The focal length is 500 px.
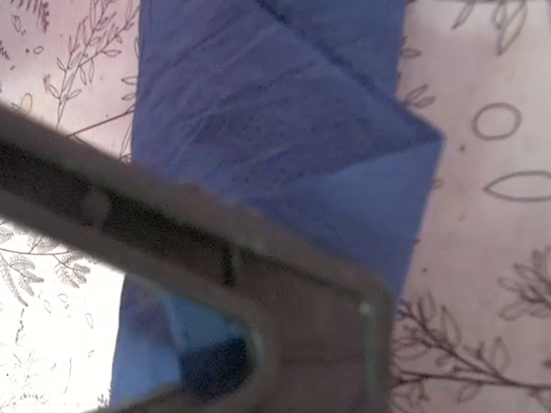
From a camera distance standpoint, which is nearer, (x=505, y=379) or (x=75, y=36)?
(x=505, y=379)

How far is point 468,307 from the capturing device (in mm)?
92

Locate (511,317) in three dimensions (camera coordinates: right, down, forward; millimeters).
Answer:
(36, 17, 89)

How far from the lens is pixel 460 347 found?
92 mm

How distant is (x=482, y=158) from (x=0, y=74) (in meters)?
0.181

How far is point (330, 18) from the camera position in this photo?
0.343 ft

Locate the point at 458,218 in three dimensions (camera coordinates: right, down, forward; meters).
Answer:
(0.030, 0.003, 0.095)

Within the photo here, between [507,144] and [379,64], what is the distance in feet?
0.082

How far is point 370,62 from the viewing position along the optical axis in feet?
0.331

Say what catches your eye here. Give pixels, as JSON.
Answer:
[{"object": "folded napkin", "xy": [266, 76]}]

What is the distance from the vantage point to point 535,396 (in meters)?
0.086

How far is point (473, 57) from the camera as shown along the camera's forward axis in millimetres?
97

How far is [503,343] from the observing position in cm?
8.9

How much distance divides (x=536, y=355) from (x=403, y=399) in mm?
22

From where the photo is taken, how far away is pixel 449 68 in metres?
0.099

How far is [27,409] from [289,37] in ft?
0.471
